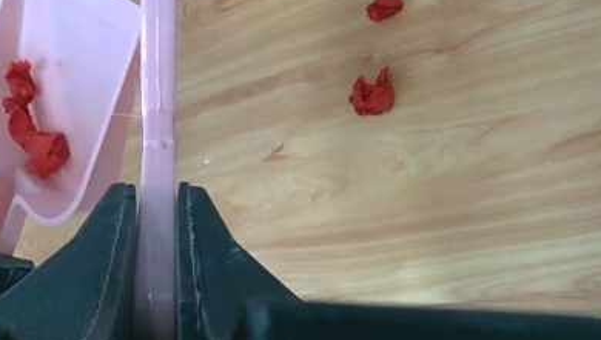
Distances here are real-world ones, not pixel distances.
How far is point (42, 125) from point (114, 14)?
9.9 centimetres

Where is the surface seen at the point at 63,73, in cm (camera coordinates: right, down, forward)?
(-13.4, -5.5, 35.7)

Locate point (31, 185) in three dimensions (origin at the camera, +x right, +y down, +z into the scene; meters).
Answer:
(-0.155, 0.010, 0.363)

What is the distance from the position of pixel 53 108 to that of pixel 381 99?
9.97 inches

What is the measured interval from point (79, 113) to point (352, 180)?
0.249 meters

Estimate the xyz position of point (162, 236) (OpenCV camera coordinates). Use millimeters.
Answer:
(-26, 13, 126)

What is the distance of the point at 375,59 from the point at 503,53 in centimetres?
9.3

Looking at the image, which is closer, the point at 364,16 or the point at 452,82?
the point at 452,82

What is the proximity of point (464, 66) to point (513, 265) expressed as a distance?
0.462ft

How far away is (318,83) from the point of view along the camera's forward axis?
564 millimetres

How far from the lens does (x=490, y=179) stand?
490mm

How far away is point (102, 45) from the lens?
33.1 centimetres

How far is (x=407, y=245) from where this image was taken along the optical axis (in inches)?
20.20

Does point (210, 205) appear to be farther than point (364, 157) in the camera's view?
No

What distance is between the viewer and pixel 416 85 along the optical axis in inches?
20.52

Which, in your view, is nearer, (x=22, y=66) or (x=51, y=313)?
(x=51, y=313)

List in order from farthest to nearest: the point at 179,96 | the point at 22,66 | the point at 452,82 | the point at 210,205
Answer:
the point at 179,96, the point at 452,82, the point at 22,66, the point at 210,205

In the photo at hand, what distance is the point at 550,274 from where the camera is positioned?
18.34 inches

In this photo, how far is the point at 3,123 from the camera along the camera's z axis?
387mm

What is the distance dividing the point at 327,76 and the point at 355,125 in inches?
1.94

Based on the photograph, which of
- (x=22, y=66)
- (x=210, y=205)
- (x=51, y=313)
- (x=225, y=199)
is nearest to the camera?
(x=51, y=313)

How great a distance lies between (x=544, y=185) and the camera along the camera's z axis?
473 millimetres

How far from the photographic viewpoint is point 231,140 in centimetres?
60.4
